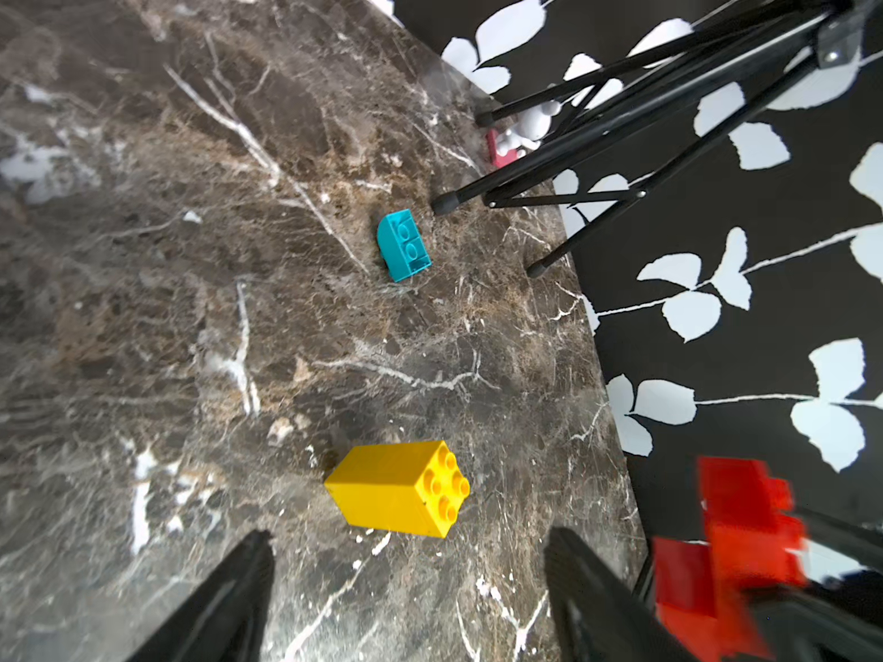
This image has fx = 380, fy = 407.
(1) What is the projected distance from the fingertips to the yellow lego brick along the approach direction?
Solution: 72mm.
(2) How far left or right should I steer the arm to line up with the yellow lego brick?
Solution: My estimate is 2mm left.
